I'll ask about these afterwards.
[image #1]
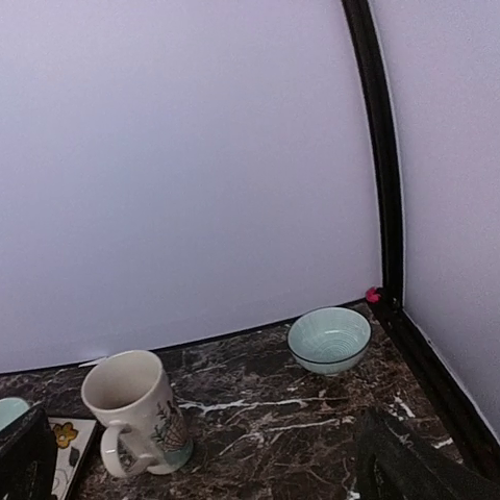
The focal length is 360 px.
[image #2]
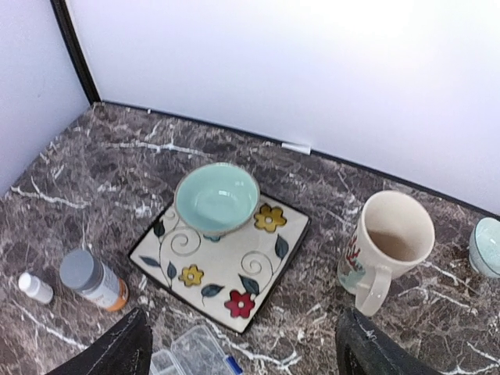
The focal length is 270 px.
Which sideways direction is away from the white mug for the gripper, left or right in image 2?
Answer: left
